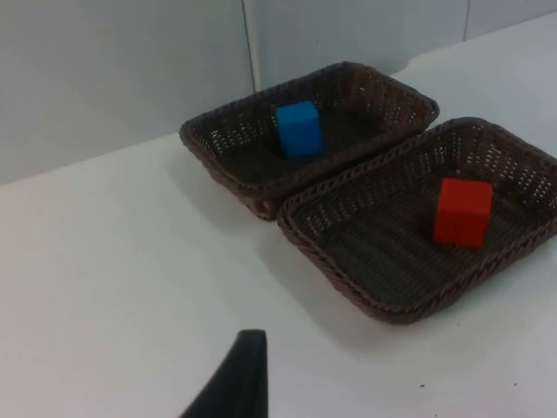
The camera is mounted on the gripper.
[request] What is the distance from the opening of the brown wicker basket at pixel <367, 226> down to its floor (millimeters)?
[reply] 52
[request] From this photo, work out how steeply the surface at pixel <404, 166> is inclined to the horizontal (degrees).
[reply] 73
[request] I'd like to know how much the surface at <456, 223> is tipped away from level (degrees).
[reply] 88
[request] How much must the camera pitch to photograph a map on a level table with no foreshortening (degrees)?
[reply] 49
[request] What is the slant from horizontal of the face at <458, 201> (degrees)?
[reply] 1
